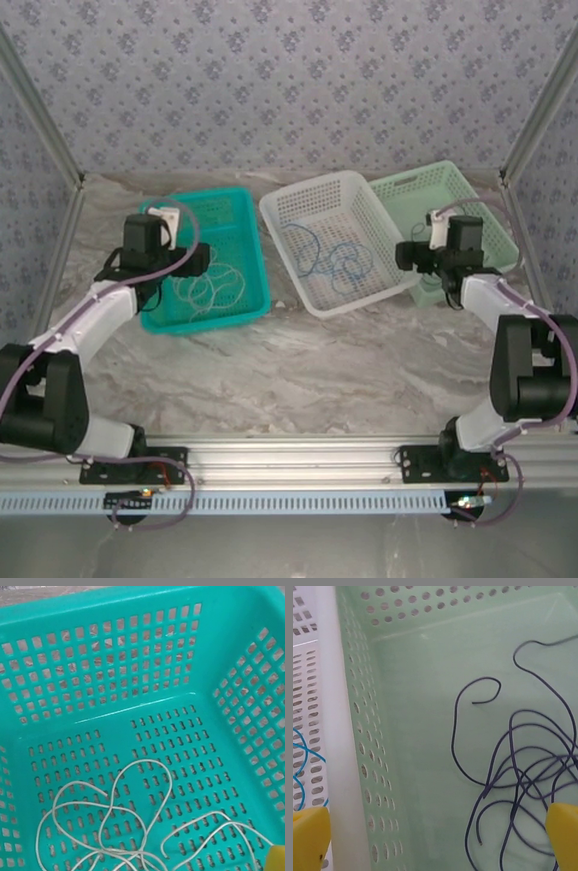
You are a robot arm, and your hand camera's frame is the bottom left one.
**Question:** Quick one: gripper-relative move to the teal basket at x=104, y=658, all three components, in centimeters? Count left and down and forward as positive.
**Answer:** +1.7, -4.7, +17.0

